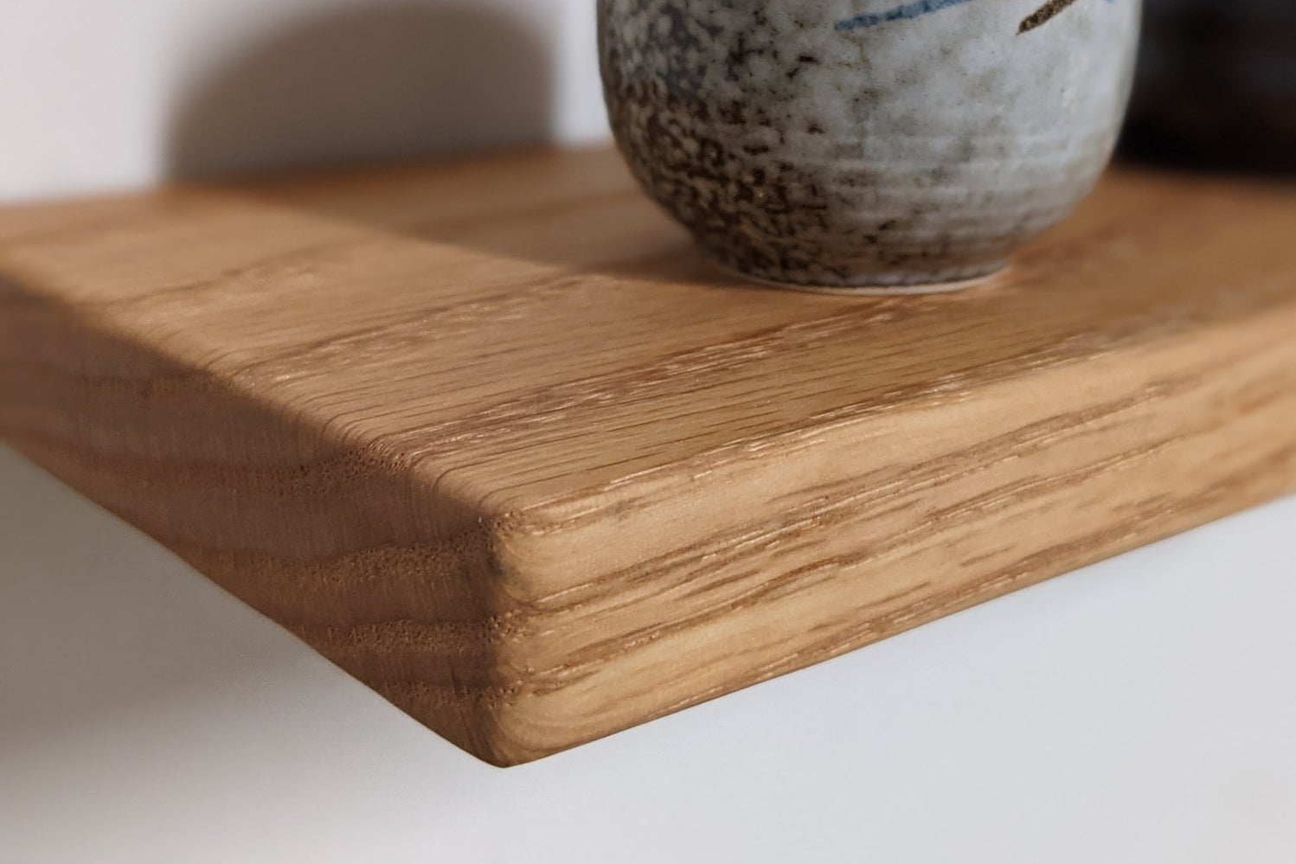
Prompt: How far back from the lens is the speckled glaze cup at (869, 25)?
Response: From the viewpoint of this photo, the speckled glaze cup at (869, 25) is 23.5 cm away.

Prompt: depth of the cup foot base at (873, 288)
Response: Relative to the camera, the cup foot base at (873, 288) sits at a depth of 25.5 cm.

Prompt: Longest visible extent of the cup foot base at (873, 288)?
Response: Taking its longest dimension, the cup foot base at (873, 288) measures about 2.8 cm.

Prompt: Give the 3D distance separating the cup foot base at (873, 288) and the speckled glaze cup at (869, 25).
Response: In the real scene, the cup foot base at (873, 288) and the speckled glaze cup at (869, 25) are separated by 3.1 cm, point to point.

